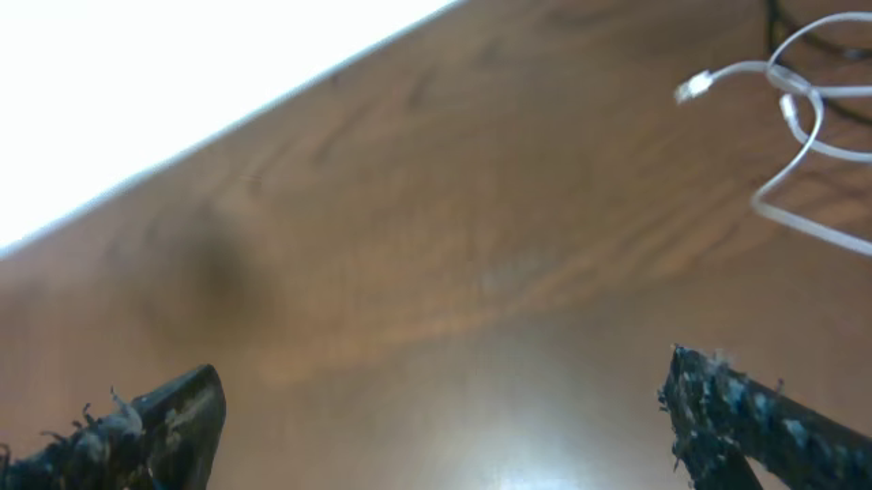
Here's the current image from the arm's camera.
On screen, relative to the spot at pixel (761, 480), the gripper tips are higher.
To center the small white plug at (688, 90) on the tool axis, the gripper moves 23.0 centimetres to the right and 3.2 centimetres up.
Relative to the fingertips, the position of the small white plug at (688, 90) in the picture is higher.
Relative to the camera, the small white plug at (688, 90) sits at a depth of 39.8 centimetres.
